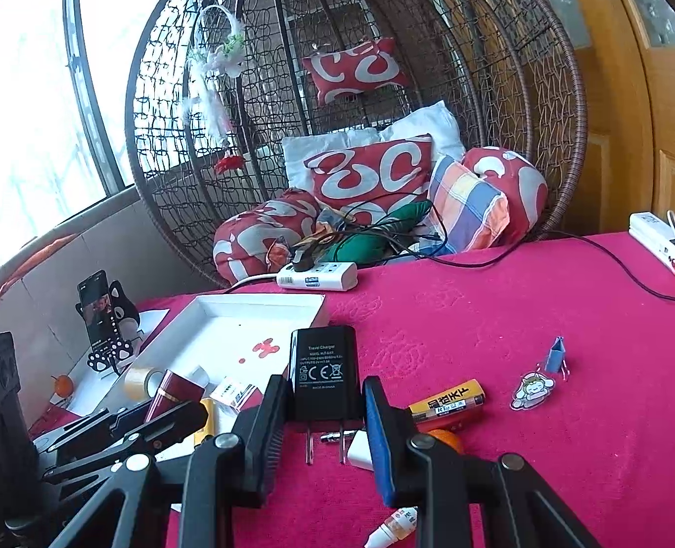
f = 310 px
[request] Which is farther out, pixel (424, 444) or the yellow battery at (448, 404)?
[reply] The yellow battery at (448, 404)
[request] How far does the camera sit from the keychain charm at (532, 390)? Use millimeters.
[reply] Roughly 191 mm
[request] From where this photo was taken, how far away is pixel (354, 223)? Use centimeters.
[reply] Roughly 77.0 cm
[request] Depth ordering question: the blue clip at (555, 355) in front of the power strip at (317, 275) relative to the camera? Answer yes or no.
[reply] Yes
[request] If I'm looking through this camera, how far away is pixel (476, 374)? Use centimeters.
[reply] Roughly 24.0 cm
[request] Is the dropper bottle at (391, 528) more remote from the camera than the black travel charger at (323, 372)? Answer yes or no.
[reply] Yes
